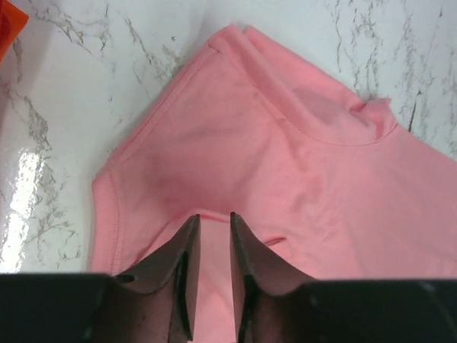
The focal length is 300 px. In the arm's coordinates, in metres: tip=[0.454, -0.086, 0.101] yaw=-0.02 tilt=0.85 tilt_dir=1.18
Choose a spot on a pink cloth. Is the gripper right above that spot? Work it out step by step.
Pink cloth: at (254, 135)
Where the gripper would land: (172, 199)
Offset right in the picture ≈ 0.069 m
Offset up in the picture ≈ 0.047 m
Picture right, in the arm's axes = (cos(yaw), sin(yaw)) = (cos(-0.02), sin(-0.02)) = (1.000, -0.020)
Picture up, in the arm's axes = (-sin(yaw), cos(yaw)) = (0.020, 1.000)
Move = offset right × picture right + offset up × picture up = 0.069 × (1.000, -0.020) + 0.047 × (0.020, 1.000) = (0.070, 0.046) m
Goal = tip + move = (0.454, -0.086) + (0.070, 0.046) = (0.524, -0.040) m
Length of the move = √(0.070² + 0.046²) = 0.084 m
Lined up (within 0.02 m)? 0.084 ≥ 0.02, so no
